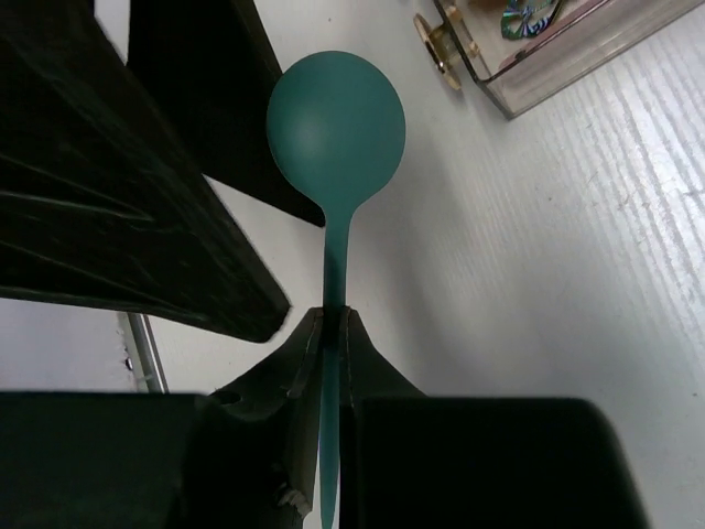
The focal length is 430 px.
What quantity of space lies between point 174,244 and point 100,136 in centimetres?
2.3

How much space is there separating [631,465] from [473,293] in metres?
0.111

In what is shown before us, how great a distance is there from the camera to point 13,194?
0.081 m

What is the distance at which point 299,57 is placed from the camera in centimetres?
29.2

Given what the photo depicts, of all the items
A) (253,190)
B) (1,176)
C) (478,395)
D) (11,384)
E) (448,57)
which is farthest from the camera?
(11,384)

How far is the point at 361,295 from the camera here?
277 millimetres

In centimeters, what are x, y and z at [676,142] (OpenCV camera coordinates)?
(14.4, -5.7, 18.9)

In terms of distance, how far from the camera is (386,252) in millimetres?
266

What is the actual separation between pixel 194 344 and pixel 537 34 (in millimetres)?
326

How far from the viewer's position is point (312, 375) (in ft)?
0.315

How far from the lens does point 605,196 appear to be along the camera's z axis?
20.5cm

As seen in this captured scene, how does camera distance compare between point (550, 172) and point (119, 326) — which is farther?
point (119, 326)

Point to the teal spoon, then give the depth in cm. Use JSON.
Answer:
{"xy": [336, 127], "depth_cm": 12.3}

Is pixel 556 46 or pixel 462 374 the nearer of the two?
pixel 556 46

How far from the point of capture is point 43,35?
0.205 ft

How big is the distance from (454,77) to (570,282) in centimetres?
11.6

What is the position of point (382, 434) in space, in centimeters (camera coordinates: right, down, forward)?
(0.2, 1.2, 3.2)

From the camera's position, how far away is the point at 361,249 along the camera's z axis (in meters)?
0.275
